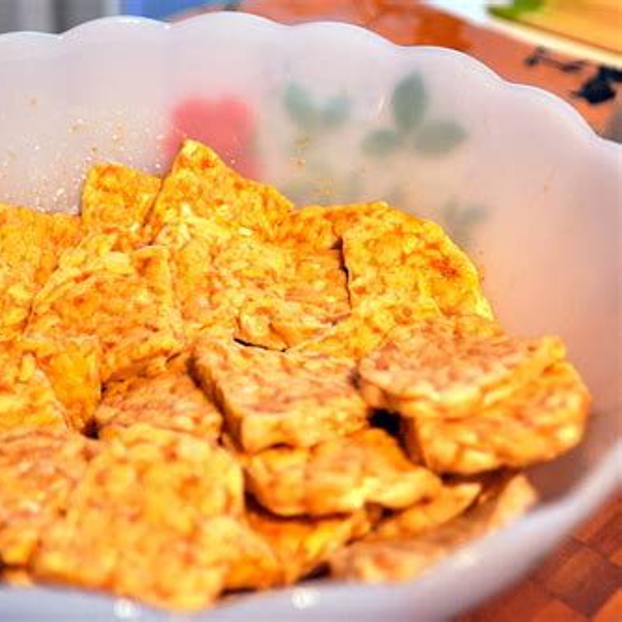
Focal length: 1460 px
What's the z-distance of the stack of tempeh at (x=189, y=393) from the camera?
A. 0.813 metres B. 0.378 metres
B
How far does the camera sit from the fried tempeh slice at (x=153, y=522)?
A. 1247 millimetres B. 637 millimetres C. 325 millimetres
C
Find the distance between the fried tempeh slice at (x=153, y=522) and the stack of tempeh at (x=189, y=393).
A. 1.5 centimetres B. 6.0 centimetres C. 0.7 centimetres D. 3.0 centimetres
B
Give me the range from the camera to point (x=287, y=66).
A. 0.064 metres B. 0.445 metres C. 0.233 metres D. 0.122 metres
B
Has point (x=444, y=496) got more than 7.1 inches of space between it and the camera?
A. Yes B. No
A
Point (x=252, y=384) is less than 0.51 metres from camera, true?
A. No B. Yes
B
